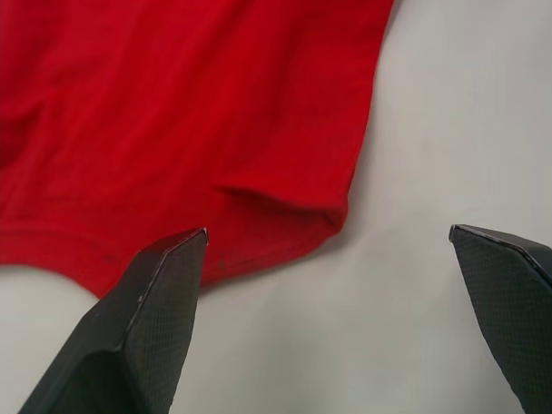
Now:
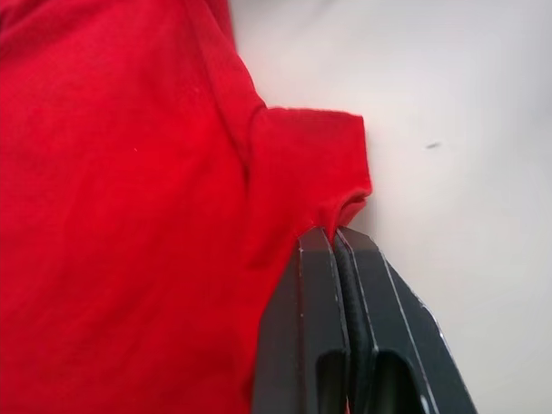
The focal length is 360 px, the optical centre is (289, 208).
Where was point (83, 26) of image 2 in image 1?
out of view
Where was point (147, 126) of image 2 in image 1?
out of view
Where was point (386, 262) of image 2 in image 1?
on the gripper
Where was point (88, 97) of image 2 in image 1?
out of view
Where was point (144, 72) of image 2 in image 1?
out of view
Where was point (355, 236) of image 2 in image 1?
on the gripper
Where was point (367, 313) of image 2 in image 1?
on the gripper
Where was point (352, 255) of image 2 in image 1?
on the gripper
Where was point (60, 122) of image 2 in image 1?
out of view
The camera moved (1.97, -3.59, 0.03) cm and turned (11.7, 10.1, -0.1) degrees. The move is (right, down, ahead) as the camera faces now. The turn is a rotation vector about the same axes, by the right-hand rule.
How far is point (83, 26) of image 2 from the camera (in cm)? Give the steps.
Match in image 1: out of view, so can't triangulate
Depth by eye ≈ 19.8 cm
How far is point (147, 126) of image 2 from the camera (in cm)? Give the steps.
Match in image 1: out of view, so can't triangulate
Depth by eye ≈ 16.1 cm
